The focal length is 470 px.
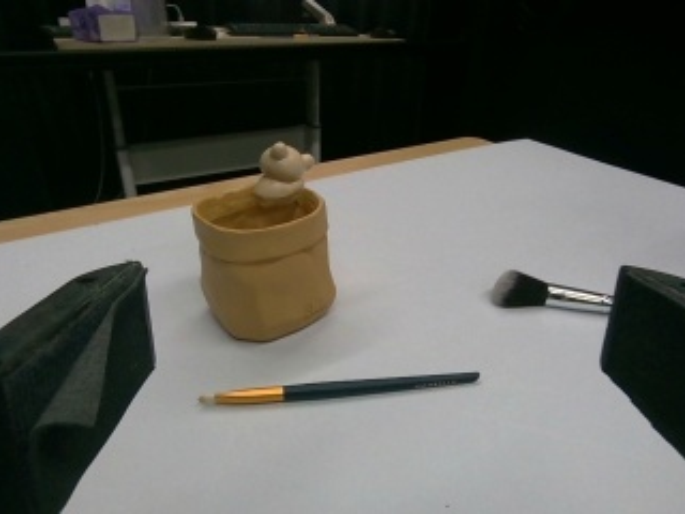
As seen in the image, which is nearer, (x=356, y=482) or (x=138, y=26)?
(x=356, y=482)

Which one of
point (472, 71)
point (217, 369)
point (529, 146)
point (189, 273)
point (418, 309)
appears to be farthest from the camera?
point (472, 71)

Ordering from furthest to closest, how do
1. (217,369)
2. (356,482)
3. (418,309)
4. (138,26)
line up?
1. (138,26)
2. (418,309)
3. (217,369)
4. (356,482)

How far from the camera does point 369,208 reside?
0.461m

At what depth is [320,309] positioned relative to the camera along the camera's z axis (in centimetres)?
29.6

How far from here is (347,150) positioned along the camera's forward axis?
2.325 metres

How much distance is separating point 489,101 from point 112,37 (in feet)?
3.773

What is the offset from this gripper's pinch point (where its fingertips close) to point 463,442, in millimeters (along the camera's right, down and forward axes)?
(52, 83, 113)

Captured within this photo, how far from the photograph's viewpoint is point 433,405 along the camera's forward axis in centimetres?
24.5

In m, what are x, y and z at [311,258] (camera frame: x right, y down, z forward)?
(-0.018, 0.001, 0.273)

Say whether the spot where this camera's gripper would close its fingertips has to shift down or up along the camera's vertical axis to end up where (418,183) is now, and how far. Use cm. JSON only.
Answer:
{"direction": "up", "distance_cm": 9.1}

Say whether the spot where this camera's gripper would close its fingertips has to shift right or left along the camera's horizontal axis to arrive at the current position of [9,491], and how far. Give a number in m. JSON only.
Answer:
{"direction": "left", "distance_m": 0.048}

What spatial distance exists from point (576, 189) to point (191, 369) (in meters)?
0.461

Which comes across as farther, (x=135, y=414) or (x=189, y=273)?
(x=189, y=273)

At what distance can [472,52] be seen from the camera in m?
1.457

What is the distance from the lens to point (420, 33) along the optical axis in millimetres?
1459

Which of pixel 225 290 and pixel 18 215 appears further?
pixel 18 215

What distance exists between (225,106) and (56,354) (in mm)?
1789

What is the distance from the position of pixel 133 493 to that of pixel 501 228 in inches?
14.20

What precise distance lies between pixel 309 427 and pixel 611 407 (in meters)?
0.161

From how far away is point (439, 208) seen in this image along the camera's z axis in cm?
46.9

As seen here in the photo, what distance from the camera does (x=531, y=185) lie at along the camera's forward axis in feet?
1.746

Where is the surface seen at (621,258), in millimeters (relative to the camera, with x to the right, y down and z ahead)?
(233, 1, 391)

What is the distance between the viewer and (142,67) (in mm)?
1038

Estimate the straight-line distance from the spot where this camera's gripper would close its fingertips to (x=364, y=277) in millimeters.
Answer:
241

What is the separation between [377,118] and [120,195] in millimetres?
1303

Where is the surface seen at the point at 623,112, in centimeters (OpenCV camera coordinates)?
(73.1, -37.6, 121.7)
